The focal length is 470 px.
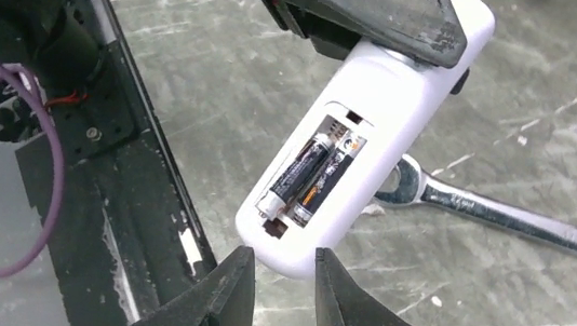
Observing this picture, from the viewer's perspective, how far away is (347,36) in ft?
0.734

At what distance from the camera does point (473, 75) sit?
0.389 meters

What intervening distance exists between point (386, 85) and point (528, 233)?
205 millimetres

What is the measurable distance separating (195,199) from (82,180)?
106 millimetres

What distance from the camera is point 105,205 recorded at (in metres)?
0.402

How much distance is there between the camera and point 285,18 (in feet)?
0.759

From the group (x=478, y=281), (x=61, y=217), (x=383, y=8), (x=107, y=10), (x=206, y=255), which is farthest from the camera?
(x=107, y=10)

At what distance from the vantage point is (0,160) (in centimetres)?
44.1

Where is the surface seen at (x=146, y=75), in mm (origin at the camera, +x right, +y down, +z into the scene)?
(-135, -83, 455)

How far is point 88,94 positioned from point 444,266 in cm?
34.8

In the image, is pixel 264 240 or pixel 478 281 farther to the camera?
pixel 478 281

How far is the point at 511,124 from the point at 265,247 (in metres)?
0.259

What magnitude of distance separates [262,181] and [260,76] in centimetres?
23.9

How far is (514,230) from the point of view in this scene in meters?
0.328

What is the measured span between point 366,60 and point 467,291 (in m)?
0.205

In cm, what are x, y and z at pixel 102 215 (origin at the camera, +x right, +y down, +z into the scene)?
(-15.7, 4.5, 39.6)

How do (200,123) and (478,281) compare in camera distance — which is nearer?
(478,281)

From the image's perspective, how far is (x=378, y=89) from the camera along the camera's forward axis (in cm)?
19.3

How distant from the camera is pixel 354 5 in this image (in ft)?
0.629

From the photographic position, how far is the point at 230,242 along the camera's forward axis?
37.1cm

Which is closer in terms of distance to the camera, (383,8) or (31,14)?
(383,8)

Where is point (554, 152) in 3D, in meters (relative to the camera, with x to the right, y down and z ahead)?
(0.202, -0.008, 0.350)

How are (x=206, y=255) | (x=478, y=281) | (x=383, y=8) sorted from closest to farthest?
(x=383, y=8) → (x=478, y=281) → (x=206, y=255)
